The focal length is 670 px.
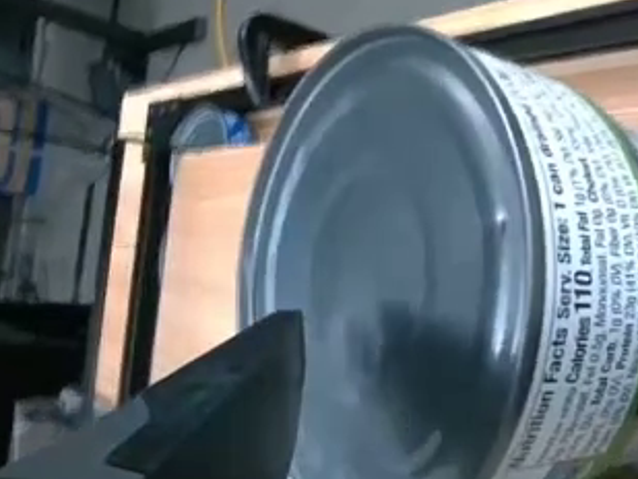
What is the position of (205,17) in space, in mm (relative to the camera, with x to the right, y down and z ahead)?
(-355, -715, 2216)

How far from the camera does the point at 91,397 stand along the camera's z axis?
70.8 cm

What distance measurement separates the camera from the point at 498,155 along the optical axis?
3.59 inches

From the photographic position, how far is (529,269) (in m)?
0.086

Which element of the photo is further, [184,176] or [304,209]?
[184,176]

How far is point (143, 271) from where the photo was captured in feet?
2.175

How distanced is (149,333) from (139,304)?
0.030 m

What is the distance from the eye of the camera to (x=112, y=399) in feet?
2.212

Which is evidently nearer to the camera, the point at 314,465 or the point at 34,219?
the point at 314,465

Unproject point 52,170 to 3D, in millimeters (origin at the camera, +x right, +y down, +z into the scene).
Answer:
(-1037, -277, 2837)

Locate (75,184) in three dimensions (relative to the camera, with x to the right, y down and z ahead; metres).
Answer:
(-0.895, -0.208, 2.671)

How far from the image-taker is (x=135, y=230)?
0.670 metres

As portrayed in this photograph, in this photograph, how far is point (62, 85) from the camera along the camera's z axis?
111.06 inches

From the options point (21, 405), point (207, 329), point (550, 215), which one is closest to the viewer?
point (550, 215)

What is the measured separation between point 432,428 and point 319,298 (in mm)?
33

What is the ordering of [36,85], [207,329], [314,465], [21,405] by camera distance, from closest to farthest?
[314,465] < [207,329] < [21,405] < [36,85]

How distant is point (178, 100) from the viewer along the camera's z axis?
0.642 m

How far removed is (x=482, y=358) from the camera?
0.090m

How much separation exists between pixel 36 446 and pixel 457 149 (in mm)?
839

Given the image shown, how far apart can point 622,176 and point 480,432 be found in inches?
1.77

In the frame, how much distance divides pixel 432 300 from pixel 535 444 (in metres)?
0.025

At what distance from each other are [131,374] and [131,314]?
0.055 metres

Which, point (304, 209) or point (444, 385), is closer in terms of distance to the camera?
point (444, 385)
